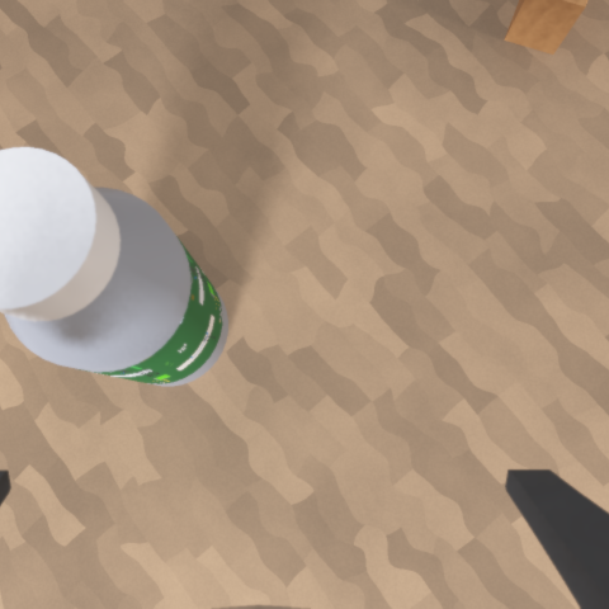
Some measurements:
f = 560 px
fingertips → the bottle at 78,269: 4.8cm
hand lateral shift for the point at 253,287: 0.2cm to the left
